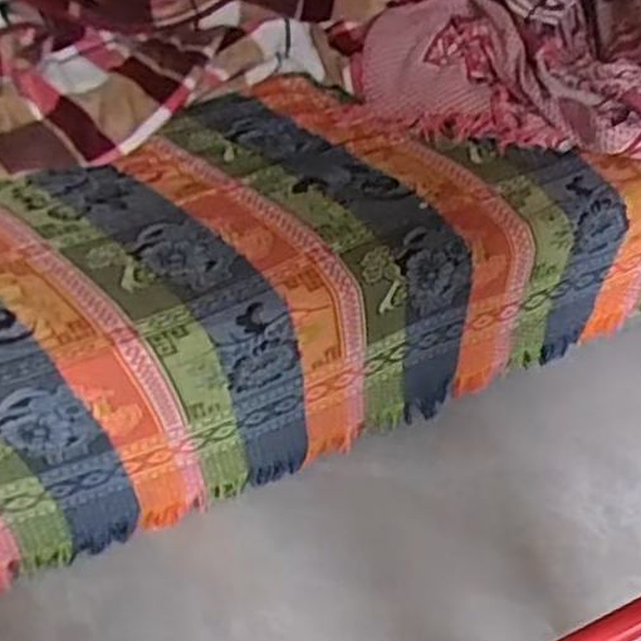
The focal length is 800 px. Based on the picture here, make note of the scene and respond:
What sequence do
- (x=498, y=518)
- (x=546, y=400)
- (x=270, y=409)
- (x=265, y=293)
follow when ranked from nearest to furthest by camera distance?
(x=265, y=293) < (x=270, y=409) < (x=498, y=518) < (x=546, y=400)

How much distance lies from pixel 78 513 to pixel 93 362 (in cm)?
28.8

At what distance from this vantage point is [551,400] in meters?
1.448

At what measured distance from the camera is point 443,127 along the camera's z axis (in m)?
1.307

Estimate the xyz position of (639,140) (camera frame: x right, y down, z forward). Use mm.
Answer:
(475, -268, 1175)

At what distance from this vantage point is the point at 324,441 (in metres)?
1.265

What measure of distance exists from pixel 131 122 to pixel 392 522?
0.731 meters

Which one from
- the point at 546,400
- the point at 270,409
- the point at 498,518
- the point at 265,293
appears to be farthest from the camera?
the point at 546,400

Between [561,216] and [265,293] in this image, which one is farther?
[561,216]

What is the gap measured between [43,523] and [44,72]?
0.661 metres

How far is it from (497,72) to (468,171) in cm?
25.5

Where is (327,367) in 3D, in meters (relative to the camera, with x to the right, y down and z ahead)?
(0.011, 0.068, 1.141)

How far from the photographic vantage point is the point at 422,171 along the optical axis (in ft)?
4.043

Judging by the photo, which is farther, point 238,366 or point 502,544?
point 502,544

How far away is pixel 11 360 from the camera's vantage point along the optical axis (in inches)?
37.26

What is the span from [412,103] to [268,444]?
1.965 ft

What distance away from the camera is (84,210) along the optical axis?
1.134m

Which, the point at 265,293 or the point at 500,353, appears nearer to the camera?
the point at 265,293

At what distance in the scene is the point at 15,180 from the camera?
1.161m

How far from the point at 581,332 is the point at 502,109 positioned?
40.2 centimetres

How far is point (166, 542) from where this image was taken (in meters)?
1.221

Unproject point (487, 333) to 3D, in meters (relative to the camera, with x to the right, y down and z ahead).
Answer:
(0.265, 0.021, 1.252)

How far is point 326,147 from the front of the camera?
1269mm
